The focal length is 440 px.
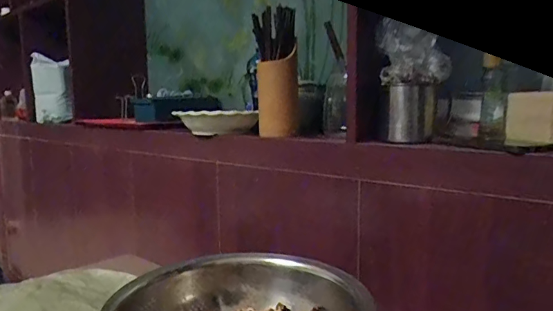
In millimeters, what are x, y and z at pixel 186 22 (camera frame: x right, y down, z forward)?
(-317, -467, 1546)

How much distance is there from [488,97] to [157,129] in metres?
0.817

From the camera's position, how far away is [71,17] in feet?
4.916

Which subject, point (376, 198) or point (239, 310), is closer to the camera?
point (239, 310)

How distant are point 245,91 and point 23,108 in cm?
146.1

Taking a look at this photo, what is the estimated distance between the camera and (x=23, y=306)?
0.681 metres

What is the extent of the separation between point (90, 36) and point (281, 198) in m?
0.973

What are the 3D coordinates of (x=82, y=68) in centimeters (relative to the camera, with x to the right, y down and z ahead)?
(-70.0, -31.6, 158.8)

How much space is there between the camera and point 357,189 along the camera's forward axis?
0.816 metres

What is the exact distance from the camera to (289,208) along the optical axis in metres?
0.992

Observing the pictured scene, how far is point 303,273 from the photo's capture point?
2.111ft

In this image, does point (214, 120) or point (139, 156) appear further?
point (139, 156)

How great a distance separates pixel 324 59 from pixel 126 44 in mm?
791

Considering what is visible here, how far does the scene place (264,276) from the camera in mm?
657

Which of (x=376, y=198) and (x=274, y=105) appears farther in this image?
(x=274, y=105)

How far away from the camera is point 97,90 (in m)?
1.590

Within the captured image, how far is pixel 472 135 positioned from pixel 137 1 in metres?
1.209

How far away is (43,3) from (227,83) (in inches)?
41.17

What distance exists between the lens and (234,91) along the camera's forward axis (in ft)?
4.414

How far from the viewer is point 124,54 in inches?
60.33

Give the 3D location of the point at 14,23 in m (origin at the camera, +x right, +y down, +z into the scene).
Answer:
(-1.191, -0.603, 2.004)

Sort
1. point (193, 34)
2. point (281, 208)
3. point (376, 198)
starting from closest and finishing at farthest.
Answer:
point (376, 198)
point (281, 208)
point (193, 34)

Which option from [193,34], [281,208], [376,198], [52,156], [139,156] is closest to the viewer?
[376,198]
